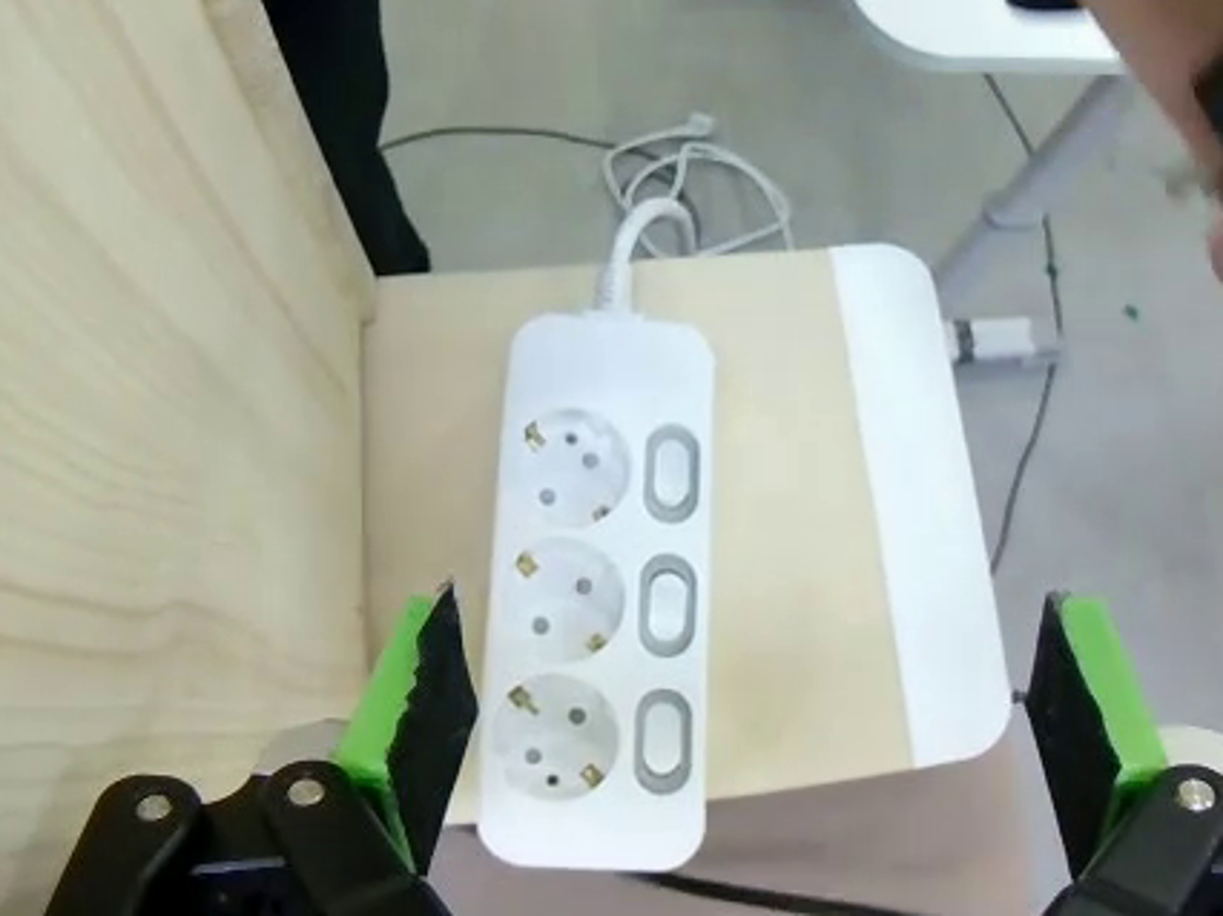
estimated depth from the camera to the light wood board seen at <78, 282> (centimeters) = 12.8
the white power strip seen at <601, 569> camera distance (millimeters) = 309
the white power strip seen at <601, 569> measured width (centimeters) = 6.6
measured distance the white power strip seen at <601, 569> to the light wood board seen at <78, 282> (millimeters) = 206
